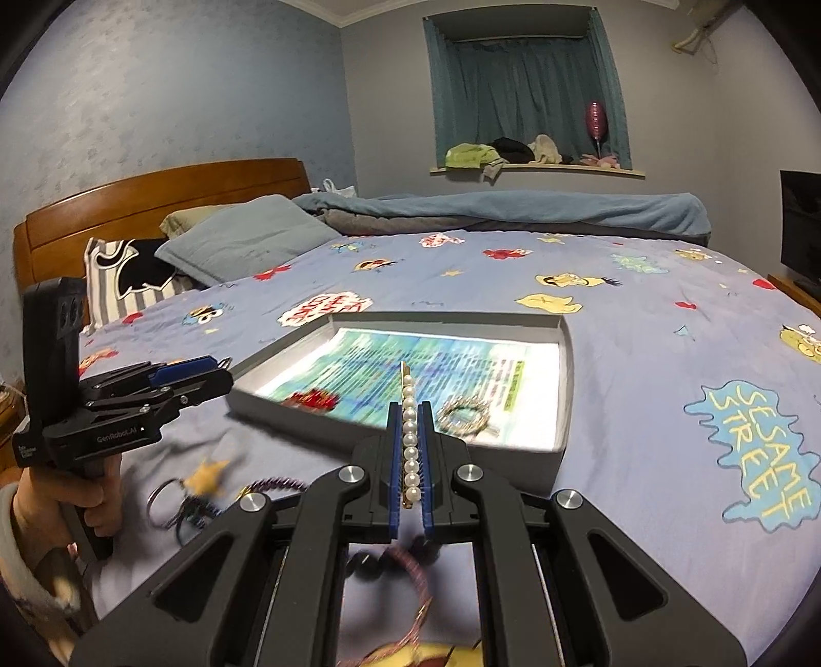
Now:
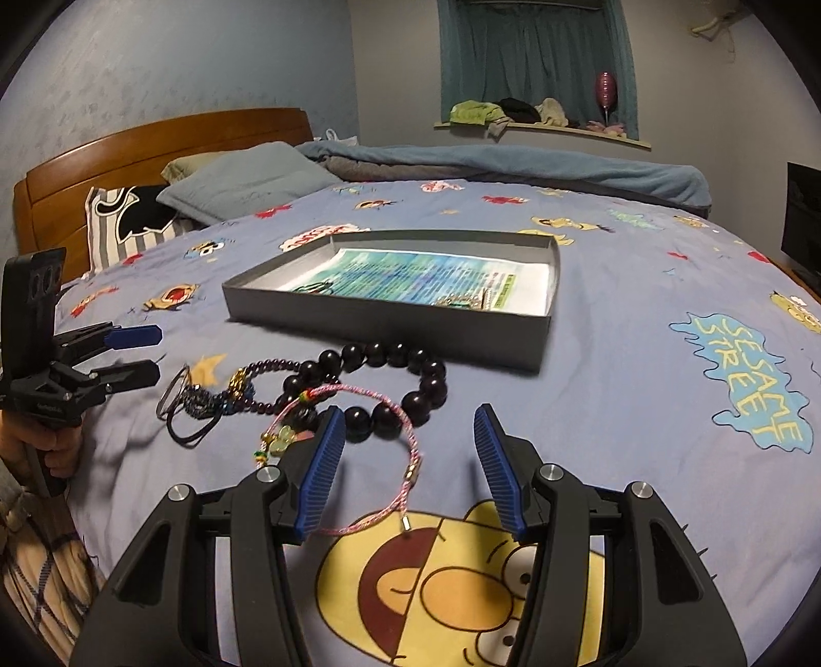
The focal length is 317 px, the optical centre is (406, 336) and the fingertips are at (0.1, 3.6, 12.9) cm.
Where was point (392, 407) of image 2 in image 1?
[400, 558]
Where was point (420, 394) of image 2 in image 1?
[429, 538]
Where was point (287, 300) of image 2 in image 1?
[286, 412]
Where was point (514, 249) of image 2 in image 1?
[522, 329]
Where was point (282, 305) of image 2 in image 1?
[282, 415]
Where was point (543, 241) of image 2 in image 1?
[552, 321]
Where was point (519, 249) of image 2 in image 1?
[527, 329]
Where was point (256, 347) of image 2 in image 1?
[260, 457]
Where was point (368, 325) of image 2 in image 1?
[371, 441]
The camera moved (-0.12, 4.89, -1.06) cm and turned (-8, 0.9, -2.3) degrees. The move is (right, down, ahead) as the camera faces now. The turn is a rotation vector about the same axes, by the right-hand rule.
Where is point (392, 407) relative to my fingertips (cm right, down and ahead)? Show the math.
Match in image 1: (400, 558)
Lens distortion: too large to triangulate
Depth by eye ≈ 14.1 cm
Right of the camera = (x - centre x) * depth / focal length = (392 - 406) * 14.1 / 317 = -0.6 cm
Down from the camera = (y - centre y) * depth / focal length = (407 - 336) * 14.1 / 317 = 3.2 cm
Offset = (right, down, depth) - fingertips = (-0.6, 3.2, 14.1) - (0.1, 3.6, 12.9) = (-0.7, -0.4, 1.2) cm
Between the fingers? maybe
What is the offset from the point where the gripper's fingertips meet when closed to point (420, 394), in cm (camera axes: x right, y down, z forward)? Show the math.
Match in image 1: (429, 538)
Lens distortion: too large to triangulate
Depth by eye ≈ 15.0 cm
Right of the camera = (x - centre x) * depth / focal length = (420 - 406) * 15.0 / 317 = 0.7 cm
Down from the camera = (y - centre y) * depth / focal length = (394 - 336) * 15.0 / 317 = 2.7 cm
Offset = (right, down, depth) - fingertips = (0.7, 2.7, 15.0) - (0.1, 3.6, 12.9) = (0.6, -0.9, 2.1) cm
Between the fingers? no
